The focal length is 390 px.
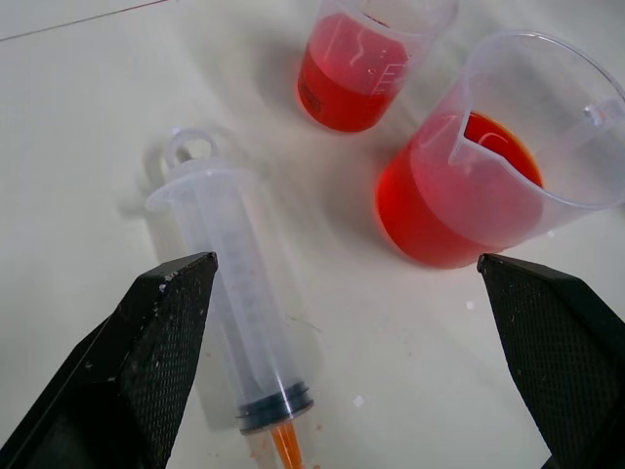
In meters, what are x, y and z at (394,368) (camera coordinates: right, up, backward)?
(0.046, -0.072, -0.210)

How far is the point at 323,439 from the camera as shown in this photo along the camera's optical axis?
0.619 feet

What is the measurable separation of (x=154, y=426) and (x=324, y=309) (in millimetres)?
154

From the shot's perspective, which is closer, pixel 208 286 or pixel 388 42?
pixel 208 286

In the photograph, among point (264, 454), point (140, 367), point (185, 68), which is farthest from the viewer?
point (185, 68)

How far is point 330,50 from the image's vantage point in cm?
21.8

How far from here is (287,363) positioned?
0.585ft

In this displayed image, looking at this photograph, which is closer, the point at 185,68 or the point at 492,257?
the point at 492,257

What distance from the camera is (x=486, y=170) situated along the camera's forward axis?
16.0 centimetres

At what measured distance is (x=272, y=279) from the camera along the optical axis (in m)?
0.213

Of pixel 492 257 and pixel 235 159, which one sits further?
pixel 235 159

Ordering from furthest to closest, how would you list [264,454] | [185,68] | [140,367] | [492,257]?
[185,68]
[264,454]
[492,257]
[140,367]

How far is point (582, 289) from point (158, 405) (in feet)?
0.261

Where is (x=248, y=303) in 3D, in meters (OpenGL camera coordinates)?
(-0.032, -0.034, -0.195)

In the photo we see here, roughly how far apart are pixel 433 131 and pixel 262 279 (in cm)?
11.8

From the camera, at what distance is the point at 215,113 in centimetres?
24.5

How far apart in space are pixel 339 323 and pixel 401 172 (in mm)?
90

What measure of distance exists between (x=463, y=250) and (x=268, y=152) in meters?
0.131

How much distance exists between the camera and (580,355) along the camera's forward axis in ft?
0.211

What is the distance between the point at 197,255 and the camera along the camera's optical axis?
10.1 centimetres

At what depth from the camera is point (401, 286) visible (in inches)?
9.09

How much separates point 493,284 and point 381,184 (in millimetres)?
156

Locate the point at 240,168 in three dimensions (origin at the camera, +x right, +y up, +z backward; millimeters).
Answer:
(-43, 42, -234)
